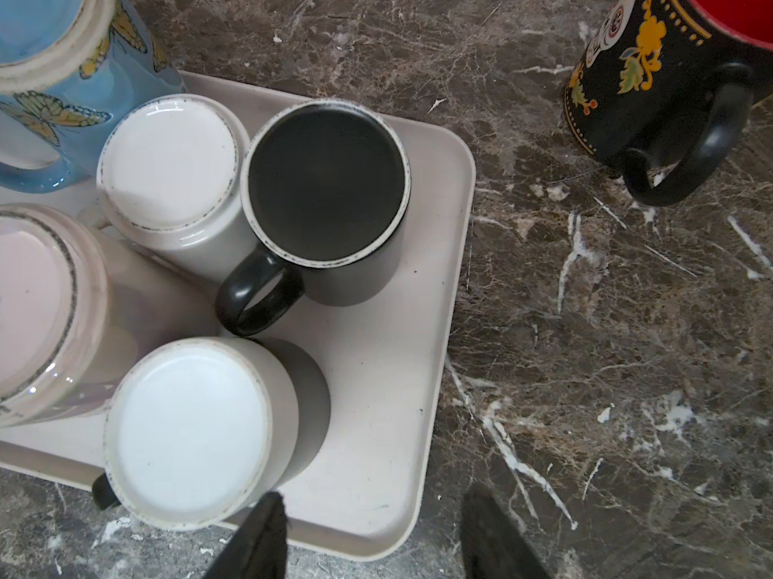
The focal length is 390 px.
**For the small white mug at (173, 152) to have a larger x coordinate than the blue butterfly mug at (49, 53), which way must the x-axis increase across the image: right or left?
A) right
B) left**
A)

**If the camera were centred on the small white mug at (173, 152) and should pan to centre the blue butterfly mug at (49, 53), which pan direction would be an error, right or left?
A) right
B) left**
A)

